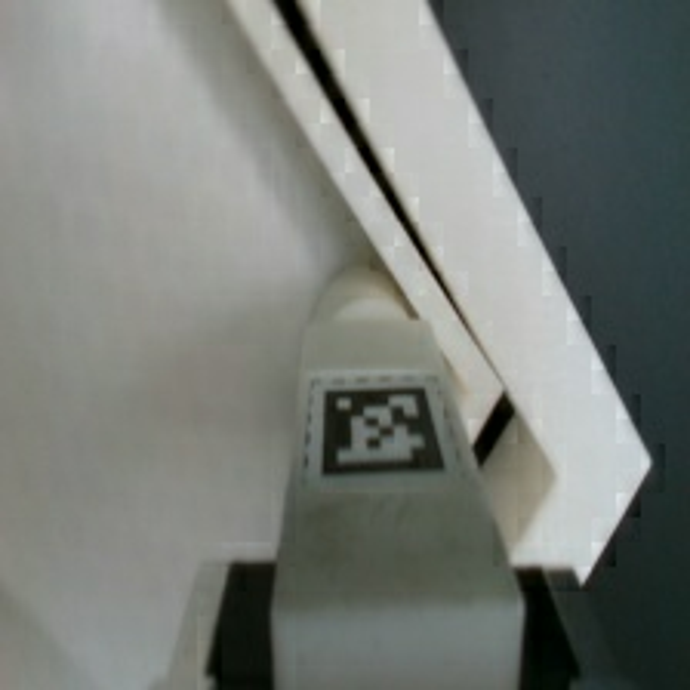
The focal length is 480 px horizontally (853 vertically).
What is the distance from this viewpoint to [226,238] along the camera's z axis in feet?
0.47

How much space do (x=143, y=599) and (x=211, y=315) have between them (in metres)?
0.06

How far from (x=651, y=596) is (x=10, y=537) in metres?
0.22

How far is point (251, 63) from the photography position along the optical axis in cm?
13.6

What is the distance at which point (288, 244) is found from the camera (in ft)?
0.47

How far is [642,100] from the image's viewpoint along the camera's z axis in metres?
0.15

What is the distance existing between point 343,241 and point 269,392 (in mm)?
35

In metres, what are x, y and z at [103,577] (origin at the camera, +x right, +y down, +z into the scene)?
(-0.079, 0.043, 0.157)

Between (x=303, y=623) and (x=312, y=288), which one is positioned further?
(x=312, y=288)

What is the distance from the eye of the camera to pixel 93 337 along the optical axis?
14.5cm

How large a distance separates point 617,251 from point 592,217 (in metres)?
0.01

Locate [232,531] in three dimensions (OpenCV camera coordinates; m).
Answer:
(-0.038, 0.035, 0.158)

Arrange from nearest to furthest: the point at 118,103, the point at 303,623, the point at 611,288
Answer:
the point at 303,623 → the point at 118,103 → the point at 611,288

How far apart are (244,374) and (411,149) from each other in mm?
66

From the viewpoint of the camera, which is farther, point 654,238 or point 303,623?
point 654,238

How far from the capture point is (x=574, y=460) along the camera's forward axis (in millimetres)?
132

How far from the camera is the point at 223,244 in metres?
0.14

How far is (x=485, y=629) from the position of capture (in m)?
0.06

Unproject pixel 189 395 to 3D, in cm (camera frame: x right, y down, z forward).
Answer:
(-4.9, 1.0, 15.0)

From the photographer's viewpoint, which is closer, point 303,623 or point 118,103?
point 303,623

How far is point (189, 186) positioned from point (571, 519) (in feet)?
0.39

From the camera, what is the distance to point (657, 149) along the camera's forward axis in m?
0.15

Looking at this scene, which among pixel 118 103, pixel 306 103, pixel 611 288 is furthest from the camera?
pixel 611 288
